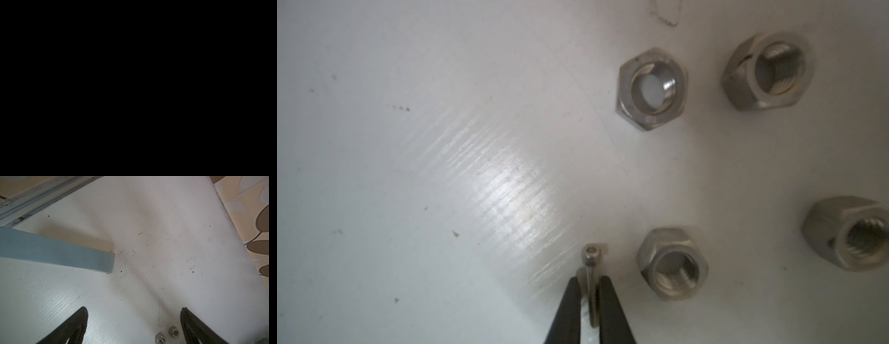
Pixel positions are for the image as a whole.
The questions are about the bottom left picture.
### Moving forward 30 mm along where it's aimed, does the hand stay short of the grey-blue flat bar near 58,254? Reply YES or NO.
YES

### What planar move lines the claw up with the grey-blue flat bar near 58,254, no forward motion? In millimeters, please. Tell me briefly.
Approximately 104 mm left and 36 mm up.

